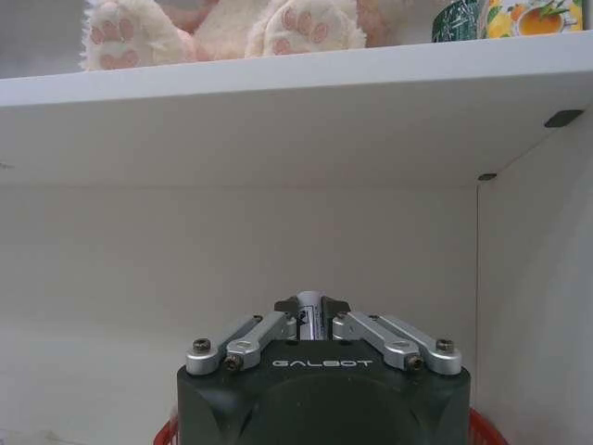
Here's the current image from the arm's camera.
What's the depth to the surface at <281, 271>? 412 mm
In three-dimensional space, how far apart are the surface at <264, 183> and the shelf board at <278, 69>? 227 mm
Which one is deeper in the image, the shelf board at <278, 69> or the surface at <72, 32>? the surface at <72, 32>
